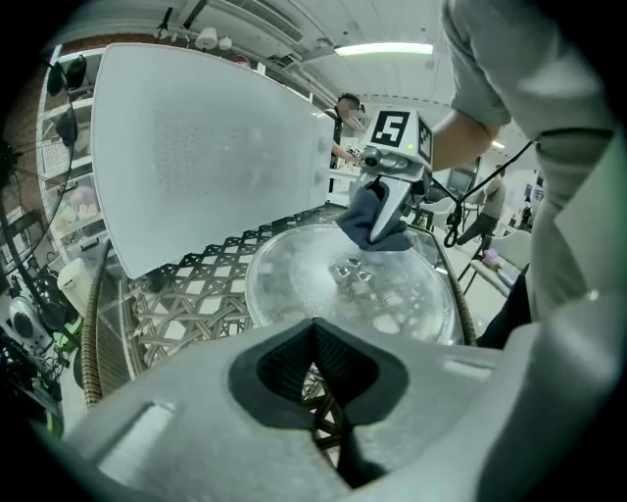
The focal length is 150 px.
Determine whether the point at (408, 302) is positioned farther from the camera than the point at (254, 148). (yes/no)
Answer: No
How far does the camera sit from the point at (373, 160)? No need to be exact. Answer in a sentence.
Answer: The range from the camera to the point at (373, 160) is 0.19 metres.
how far apart the point at (373, 160) and the point at (381, 233)
No need to be exact. Answer in a sentence.
Answer: The distance of the point at (373, 160) from the point at (381, 233) is about 0.11 metres.
What's the camera depth reading for the point at (381, 233)? No need to be exact. Answer in a sentence.
Answer: The z-distance from the camera to the point at (381, 233) is 0.20 metres.
For this image, is the camera closer to the point at (403, 331) or not, when compared with the point at (200, 268)? (yes/no)
Answer: Yes
depth from camera for the point at (426, 154)
No need to be exact. Answer in a sentence.
Answer: The point at (426, 154) has a depth from the camera of 0.15 metres.
I want to know how far the point at (426, 154) is from the point at (200, 268). No need to be exact. Answer in a sentence.
Answer: In the real scene, the point at (426, 154) and the point at (200, 268) are separated by 0.35 metres, point to point.
